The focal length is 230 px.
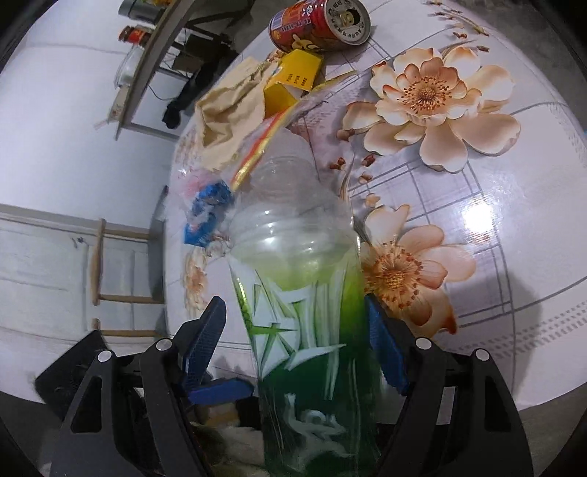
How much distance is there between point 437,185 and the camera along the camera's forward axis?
4.01 inches

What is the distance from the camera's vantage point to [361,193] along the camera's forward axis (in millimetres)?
137

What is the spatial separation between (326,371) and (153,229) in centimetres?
102.4

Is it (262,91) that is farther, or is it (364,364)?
(262,91)

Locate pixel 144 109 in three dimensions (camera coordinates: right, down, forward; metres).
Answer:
(-0.965, -0.875, 1.060)

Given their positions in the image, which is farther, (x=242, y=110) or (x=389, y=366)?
(x=242, y=110)

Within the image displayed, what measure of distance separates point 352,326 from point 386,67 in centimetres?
18.6

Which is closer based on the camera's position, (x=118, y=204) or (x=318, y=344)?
(x=318, y=344)

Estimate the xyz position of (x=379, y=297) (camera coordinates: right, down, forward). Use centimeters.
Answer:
(5.1, 3.2, 11.9)

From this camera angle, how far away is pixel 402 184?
11.8cm

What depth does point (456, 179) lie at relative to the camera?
0.09 metres

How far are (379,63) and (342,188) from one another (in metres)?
0.12

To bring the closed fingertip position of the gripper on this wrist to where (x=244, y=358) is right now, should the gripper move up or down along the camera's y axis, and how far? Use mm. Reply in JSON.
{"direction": "down", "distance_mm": 78}

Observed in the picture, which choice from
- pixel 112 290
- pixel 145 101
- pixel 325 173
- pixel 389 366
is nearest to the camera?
pixel 389 366

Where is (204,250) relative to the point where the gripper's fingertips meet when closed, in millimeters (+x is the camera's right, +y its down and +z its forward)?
(-118, -25, 161)

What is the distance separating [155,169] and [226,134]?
5.101ft

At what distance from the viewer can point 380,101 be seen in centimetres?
13.0

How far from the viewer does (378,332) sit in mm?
91

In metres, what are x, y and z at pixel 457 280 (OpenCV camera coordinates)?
(0.083, 0.019, 0.089)

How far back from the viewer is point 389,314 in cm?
11.3

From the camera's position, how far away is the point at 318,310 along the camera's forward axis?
0.09 meters

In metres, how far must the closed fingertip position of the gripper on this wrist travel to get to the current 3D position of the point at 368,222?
0.07

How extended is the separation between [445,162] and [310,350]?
0.12m

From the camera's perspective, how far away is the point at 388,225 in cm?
12.2

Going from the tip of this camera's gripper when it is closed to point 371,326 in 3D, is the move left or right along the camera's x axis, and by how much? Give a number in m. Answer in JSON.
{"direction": "right", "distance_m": 0.038}

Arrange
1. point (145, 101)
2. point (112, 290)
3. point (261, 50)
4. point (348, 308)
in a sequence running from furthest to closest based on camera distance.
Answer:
point (112, 290)
point (145, 101)
point (261, 50)
point (348, 308)

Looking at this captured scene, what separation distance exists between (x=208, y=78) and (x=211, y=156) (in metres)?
0.90
